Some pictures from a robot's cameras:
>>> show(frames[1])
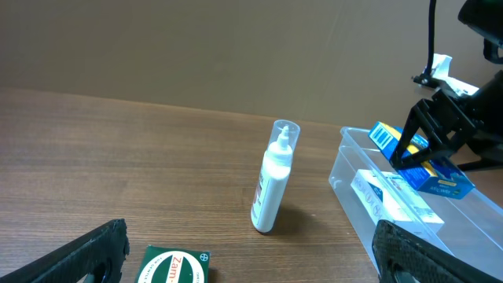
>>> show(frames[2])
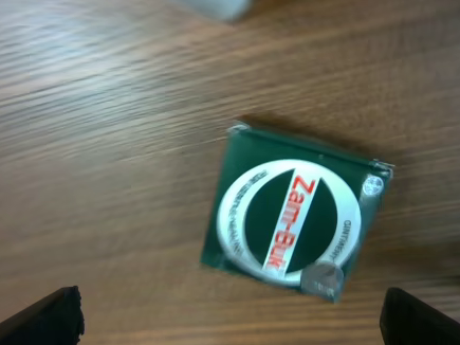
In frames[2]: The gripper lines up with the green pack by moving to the right.
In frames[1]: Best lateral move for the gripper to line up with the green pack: left.
